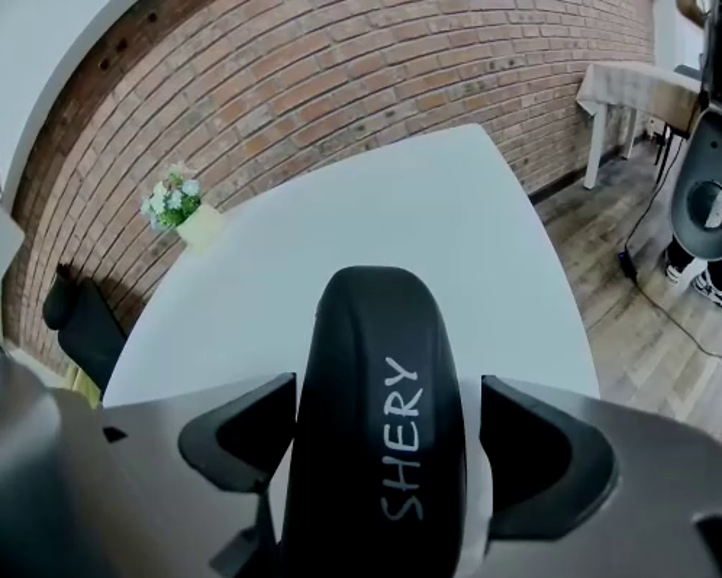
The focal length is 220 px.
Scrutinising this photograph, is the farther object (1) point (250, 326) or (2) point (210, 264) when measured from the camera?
(2) point (210, 264)

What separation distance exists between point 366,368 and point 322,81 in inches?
29.30

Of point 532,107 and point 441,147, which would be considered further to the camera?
point 532,107

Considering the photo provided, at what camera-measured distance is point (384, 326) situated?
88mm

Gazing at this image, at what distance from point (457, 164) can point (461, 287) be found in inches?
7.24

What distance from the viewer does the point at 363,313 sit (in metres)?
0.09

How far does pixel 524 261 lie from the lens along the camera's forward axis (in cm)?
12.9

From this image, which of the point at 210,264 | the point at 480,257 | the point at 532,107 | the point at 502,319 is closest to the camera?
the point at 502,319

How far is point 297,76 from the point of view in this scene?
1.475ft

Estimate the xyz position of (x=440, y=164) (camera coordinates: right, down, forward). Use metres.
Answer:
(0.101, -0.161, 0.246)

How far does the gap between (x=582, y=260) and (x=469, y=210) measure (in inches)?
43.05

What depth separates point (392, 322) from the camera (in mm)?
89

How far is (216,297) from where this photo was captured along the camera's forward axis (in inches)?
11.58

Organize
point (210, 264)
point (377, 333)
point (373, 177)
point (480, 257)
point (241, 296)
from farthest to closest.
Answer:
point (210, 264)
point (373, 177)
point (241, 296)
point (480, 257)
point (377, 333)

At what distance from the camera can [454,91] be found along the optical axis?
1.803 ft

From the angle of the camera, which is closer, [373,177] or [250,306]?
[250,306]

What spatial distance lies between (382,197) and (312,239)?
100mm

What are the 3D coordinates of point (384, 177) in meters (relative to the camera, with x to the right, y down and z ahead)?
(0.032, -0.156, 0.283)

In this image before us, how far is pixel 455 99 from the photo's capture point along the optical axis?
0.57 m

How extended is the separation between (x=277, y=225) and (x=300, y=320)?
213mm

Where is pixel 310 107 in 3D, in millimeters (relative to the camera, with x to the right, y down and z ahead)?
(-157, -528, 522)

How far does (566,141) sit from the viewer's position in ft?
2.42

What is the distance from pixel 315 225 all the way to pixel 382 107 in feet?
1.88
